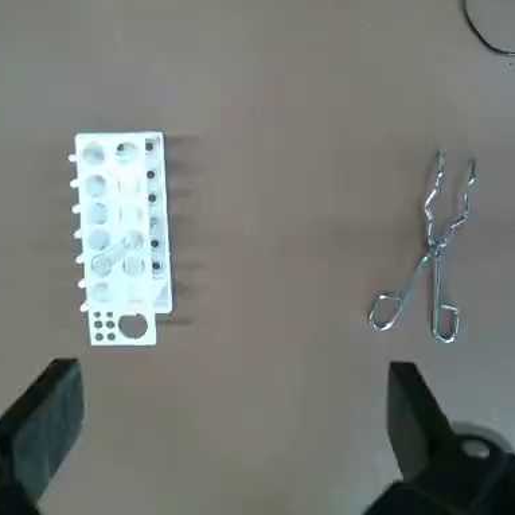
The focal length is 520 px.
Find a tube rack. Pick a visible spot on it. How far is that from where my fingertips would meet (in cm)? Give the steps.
Where the fingertips would meet: at (238, 368), depth ~ 15.6 cm
Tube rack: at (119, 240), depth ~ 53.9 cm
Forward = object depth - fingertip depth = 53.9 - 15.6 = 38.3 cm
Right of the fingertips ~ -14.3 cm
Down from the fingertips ~ -0.9 cm
Distance = sqrt(forward**2 + right**2 + down**2) = sqrt(38.3**2 + (-14.3)**2 + (-0.9)**2) = 40.9 cm
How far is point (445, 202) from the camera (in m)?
0.621
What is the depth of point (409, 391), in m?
0.118
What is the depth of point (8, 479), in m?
0.082
